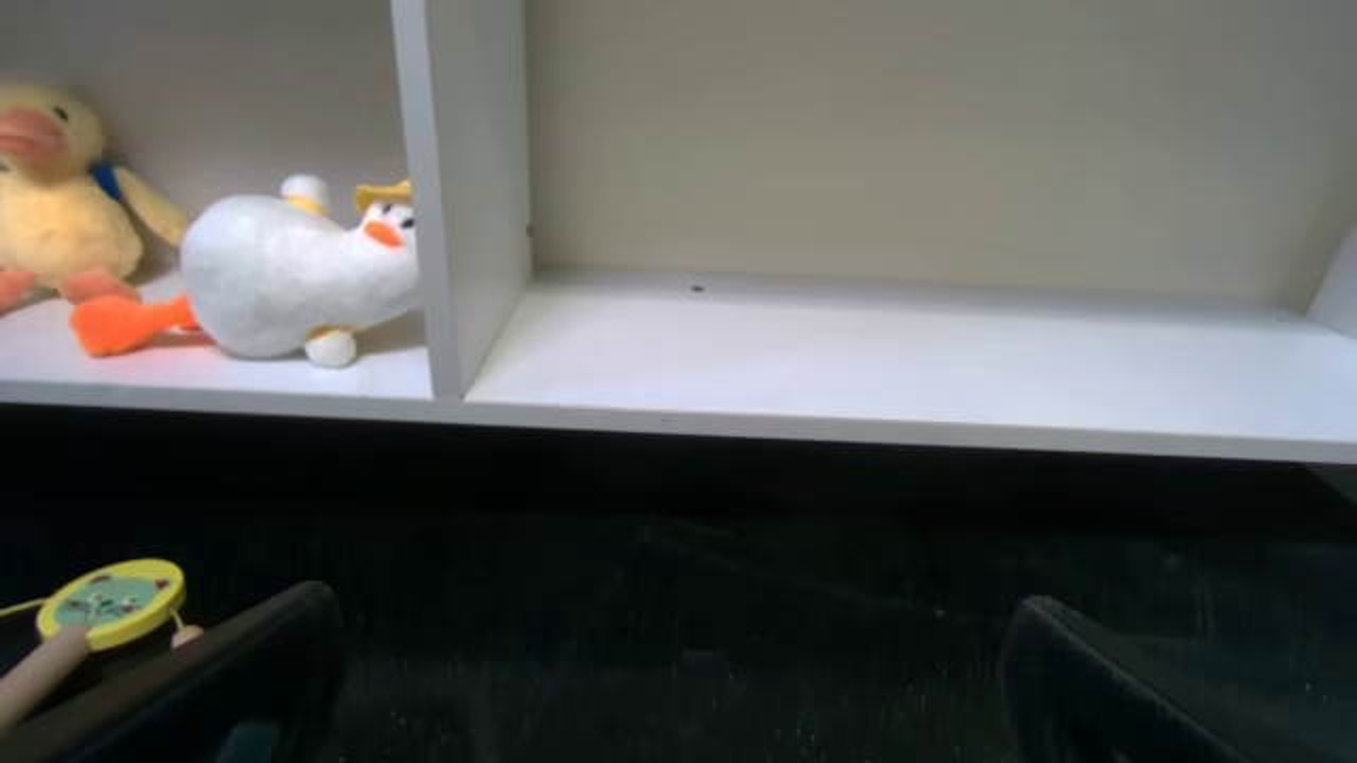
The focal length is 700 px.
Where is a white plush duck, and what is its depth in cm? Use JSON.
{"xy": [293, 282], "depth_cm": 30.1}
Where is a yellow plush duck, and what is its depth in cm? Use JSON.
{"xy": [73, 246], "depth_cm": 36.0}
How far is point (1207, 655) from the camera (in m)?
0.31
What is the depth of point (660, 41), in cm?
41.1
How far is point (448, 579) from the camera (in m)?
0.34
